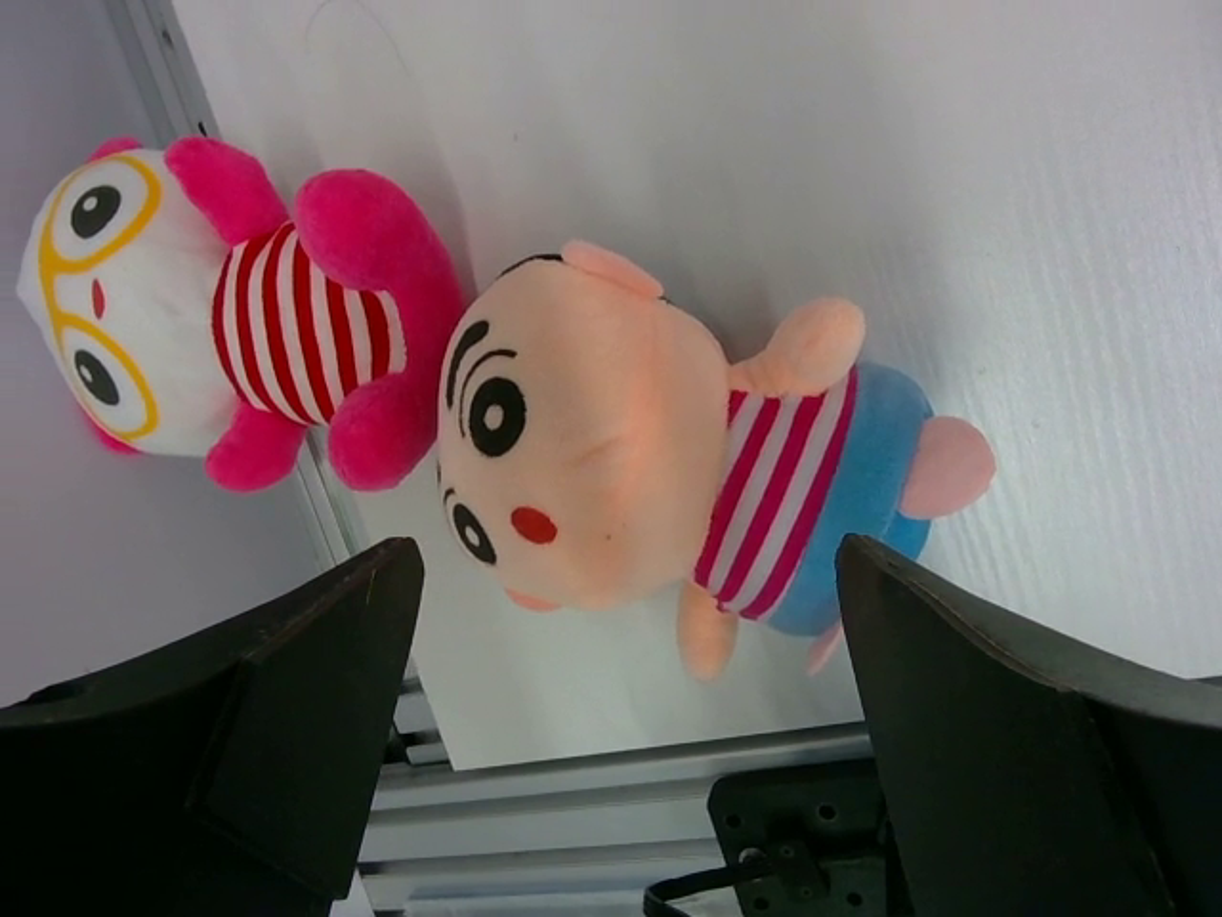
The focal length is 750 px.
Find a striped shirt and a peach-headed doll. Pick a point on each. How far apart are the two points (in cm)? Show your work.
Striped shirt: at (298, 339), depth ≈ 27.0 cm
Peach-headed doll: at (621, 463), depth ≈ 20.7 cm
Difference in the image plane ≈ 12.6 cm
Depth difference = 27.0 − 20.7 = 6.3 cm
Straight-line distance = √(difference in the image plane² + depth difference²) = √(12.6² + 6.3²) = 14.1 cm
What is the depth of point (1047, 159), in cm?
23.7
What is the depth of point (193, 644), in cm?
9.1
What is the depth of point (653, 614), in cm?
31.6
